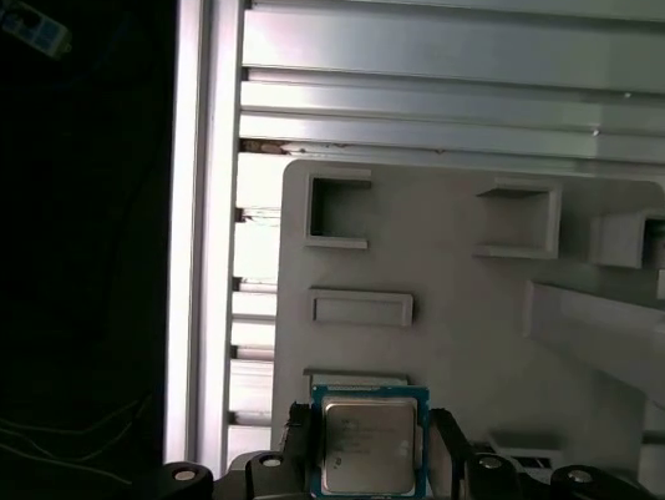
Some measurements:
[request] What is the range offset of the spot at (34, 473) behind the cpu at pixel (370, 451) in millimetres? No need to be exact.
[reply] 1010 mm
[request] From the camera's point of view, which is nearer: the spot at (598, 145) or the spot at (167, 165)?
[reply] The spot at (598, 145)
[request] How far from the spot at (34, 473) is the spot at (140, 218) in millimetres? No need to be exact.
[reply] 660 mm
